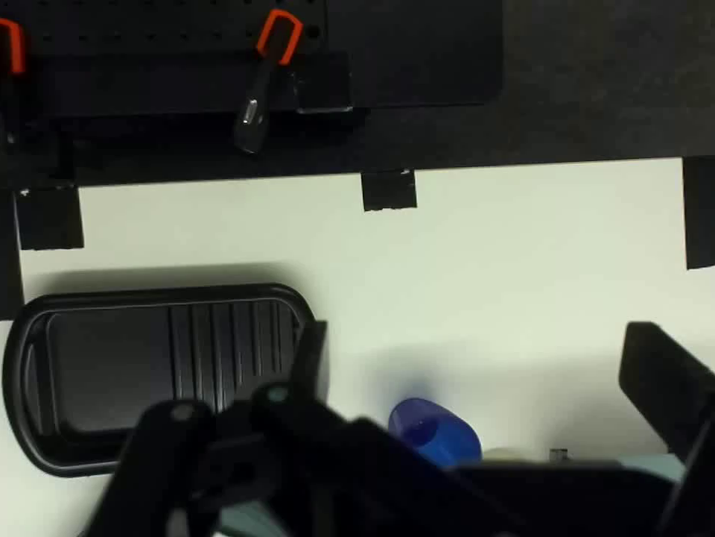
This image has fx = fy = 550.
Q1. Which one is more in the foreground, the black tray at 111,366 or pixel 498,157?
A1. the black tray at 111,366

Q2. From the camera, how far is pixel 419,312?
A2. 51.4 cm

Q3. Say the depth of pixel 342,213.
A3. 49.5 cm

Q4. What distance is pixel 92,285 from the camera at?
A4. 47.3 cm

Q5. Can you tell me which is farther away, pixel 597,331 or pixel 634,338?
A5. pixel 597,331

Q6. How far into the scene is pixel 43,514, counting from the camera?
A6. 48.6 cm

Q7. How much is the distance from the black tray at 111,366 to pixel 498,157?
A7. 94.5 cm

